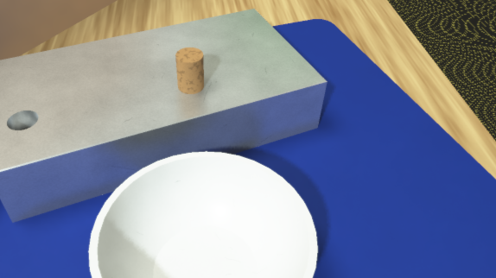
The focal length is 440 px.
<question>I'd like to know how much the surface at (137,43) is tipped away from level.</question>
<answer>0°</answer>
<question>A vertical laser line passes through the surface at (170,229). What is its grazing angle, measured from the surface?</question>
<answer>56°</answer>
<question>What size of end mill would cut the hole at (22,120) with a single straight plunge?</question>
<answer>1.4 centimetres</answer>
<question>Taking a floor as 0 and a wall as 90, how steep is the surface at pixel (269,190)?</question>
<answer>71°</answer>
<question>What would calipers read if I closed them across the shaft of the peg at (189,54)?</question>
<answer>1.4 centimetres</answer>
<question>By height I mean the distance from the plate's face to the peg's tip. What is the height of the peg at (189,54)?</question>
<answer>2.0 centimetres</answer>
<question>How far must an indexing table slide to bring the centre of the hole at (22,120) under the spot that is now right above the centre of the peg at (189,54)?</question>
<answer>8.4 centimetres</answer>
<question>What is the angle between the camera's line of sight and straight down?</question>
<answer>46°</answer>
